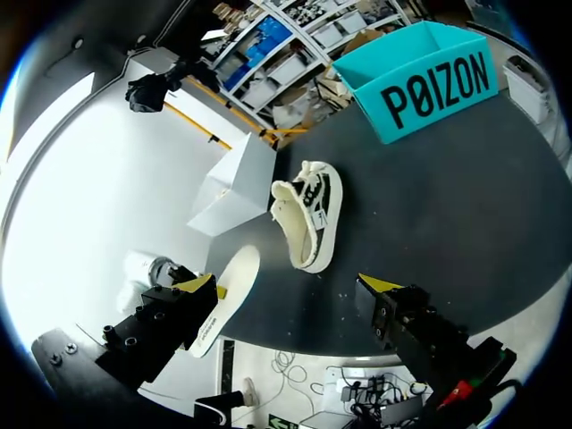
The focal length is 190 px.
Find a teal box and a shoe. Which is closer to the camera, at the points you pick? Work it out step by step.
Teal box: pixel (420, 80), depth ≈ 22.4 cm
Shoe: pixel (308, 210), depth ≈ 33.9 cm
Compare the depths: 22.4 < 33.9
Closer: teal box
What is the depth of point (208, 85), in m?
1.606
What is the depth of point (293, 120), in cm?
241.7
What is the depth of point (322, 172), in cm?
40.7
